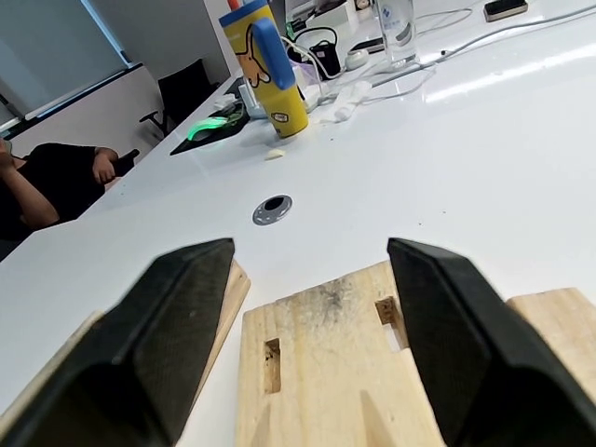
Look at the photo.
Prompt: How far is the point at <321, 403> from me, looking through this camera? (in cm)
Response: 15.9 cm.

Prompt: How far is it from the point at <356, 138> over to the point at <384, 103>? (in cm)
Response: 11.1 cm.

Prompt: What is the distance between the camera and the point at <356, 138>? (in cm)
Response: 43.6 cm.

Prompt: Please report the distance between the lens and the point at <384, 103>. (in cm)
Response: 48.9 cm.

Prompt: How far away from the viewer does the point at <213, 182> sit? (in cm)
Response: 53.1 cm.

